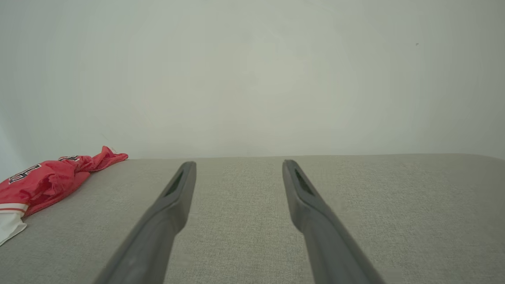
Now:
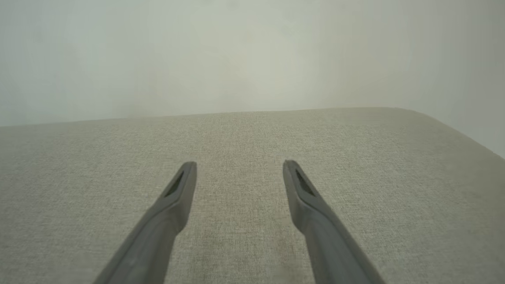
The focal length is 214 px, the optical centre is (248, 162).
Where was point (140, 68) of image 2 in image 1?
[240, 118]
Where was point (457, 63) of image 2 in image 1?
out of view
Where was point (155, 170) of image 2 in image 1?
[278, 200]
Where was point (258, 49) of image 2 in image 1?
[337, 102]
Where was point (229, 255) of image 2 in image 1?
hidden
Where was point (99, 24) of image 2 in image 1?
[215, 89]
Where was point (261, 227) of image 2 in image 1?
[365, 246]
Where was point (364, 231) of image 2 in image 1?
[445, 256]
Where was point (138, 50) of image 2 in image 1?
[241, 106]
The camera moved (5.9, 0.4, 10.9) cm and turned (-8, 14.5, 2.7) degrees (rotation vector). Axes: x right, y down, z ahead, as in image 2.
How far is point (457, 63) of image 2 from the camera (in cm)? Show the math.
Match in image 1: out of view, so can't triangulate
Depth ≈ 49.5 cm
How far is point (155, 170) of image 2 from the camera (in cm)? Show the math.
Match in image 1: (278, 200)
Lens distortion: small
Without the rotation = (278, 200) rotated by (8, -14.5, -2.7) degrees = (224, 169)
Parallax in x = 224 - 155 = 69 px
Pixels from centre = 224 - 248 = -24 px
Depth = (focal length * move right - pixels from centre * move ahead) / parallax = (214 * 5.9 - (-24) * 10.9) / 69 = (1262.6 - (-261.6)) / 69 = 1524.2 / 69 = 22.1 cm
